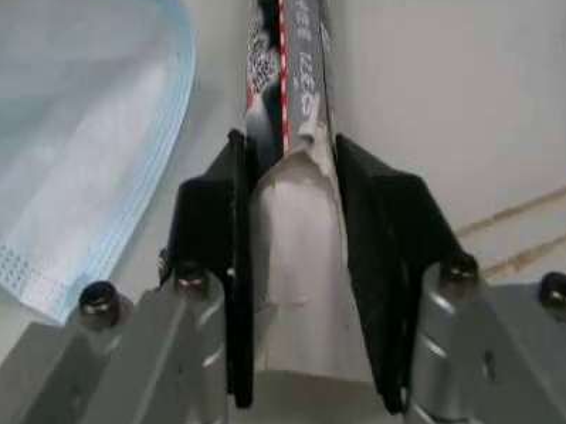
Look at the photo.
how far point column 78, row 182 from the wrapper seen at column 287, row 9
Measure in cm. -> My estimate is 8.4 centimeters.
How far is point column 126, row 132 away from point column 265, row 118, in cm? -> About 5.5 centimeters, straight-line.
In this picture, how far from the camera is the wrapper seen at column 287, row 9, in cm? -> Maybe 15.1 centimeters.
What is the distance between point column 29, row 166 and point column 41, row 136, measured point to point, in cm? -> 0.9 centimeters or so.
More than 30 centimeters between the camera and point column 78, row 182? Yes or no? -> No.
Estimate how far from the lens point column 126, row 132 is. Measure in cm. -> I'd say 16.2 centimeters.
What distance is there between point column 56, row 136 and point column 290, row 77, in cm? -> Around 8.6 centimeters.
